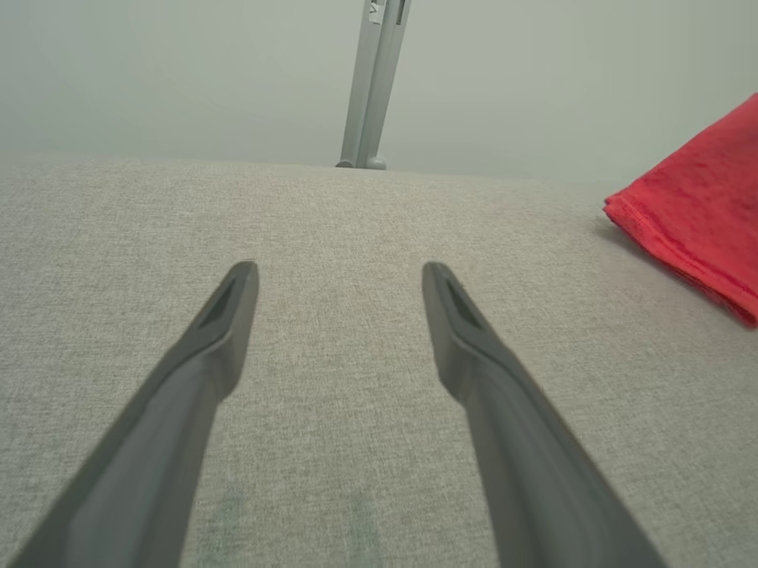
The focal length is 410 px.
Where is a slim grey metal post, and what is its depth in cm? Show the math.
Location: (373, 70)
Edges: (355, 62), (396, 68)
Span in the image = √((396 - 355)² + (68 - 62)²) = 41 px
Physical span ≈ 6.9 cm
Depth = focal length × physical span / span in the image = 410 × 6.9 / 41 = 69.0 cm
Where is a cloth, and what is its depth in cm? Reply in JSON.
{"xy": [742, 210], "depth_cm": 28.9}
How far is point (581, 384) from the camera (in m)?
0.210
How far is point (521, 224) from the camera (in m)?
0.344
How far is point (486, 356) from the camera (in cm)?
7.5
